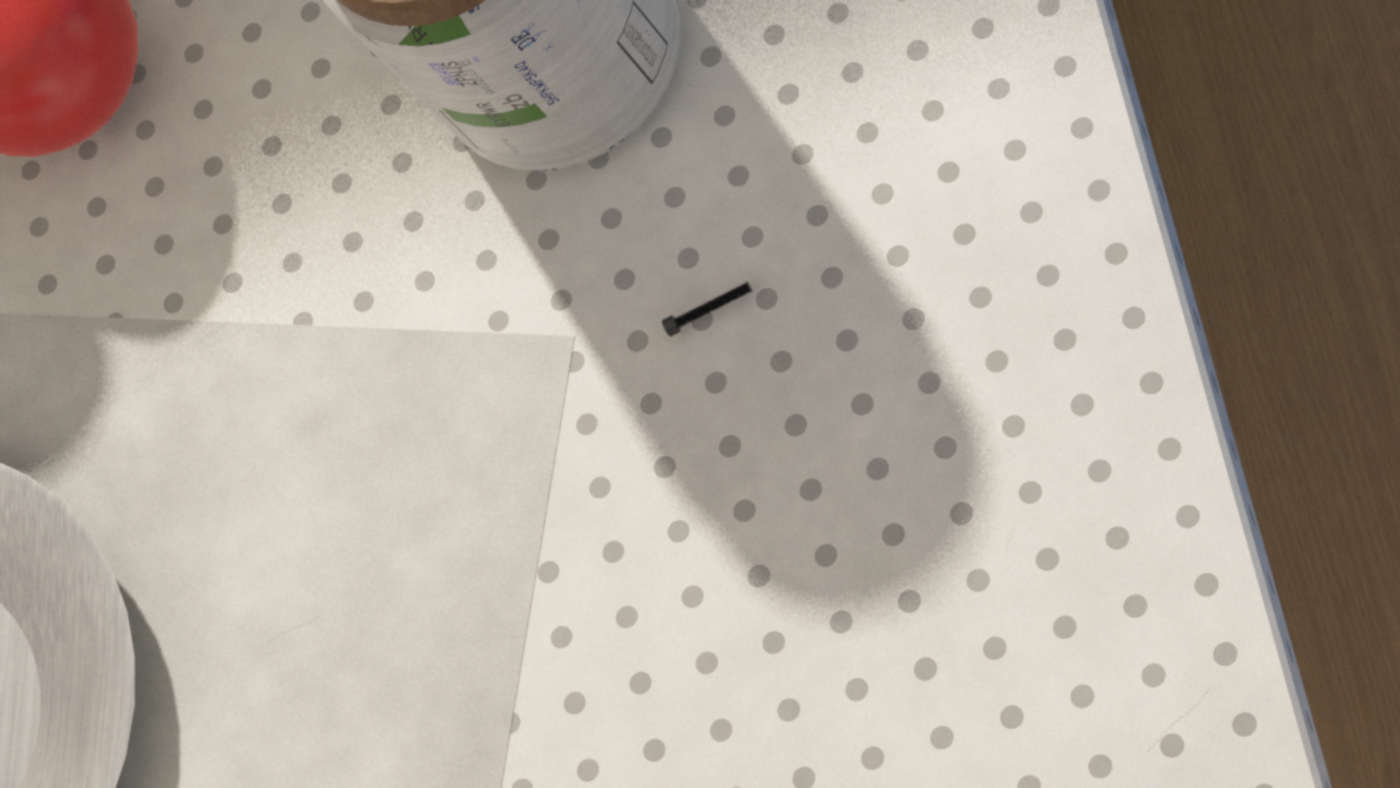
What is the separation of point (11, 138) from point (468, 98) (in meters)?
0.18

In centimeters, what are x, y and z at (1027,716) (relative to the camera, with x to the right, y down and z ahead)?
(9.8, 9.6, 110.6)

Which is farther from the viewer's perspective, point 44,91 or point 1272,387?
point 1272,387

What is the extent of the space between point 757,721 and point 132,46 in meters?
0.32

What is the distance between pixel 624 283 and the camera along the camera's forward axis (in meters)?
1.19

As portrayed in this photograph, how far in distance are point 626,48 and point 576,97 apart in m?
0.02

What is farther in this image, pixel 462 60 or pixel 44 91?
pixel 44 91

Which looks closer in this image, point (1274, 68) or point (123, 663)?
point (123, 663)

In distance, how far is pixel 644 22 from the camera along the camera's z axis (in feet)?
3.87

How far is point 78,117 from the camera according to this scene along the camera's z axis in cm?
123.8

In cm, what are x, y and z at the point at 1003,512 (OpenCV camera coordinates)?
(9.3, 3.6, 112.8)

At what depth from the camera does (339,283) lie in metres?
1.23

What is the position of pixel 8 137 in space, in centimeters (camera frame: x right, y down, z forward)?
(-23.1, -8.6, 123.7)

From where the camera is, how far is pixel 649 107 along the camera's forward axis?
3.941 feet

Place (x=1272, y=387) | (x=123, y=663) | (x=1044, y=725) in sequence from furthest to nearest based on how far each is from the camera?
(x=1272, y=387), (x=123, y=663), (x=1044, y=725)

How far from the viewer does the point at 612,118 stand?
1.19 m

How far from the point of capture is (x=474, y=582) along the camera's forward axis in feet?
3.86

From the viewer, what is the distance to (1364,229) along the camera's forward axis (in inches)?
76.75

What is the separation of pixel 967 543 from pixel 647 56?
0.19 metres

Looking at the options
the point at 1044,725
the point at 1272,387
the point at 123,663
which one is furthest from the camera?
the point at 1272,387

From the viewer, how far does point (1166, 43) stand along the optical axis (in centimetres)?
201.9

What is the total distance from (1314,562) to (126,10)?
0.86 metres

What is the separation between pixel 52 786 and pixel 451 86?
0.858 ft
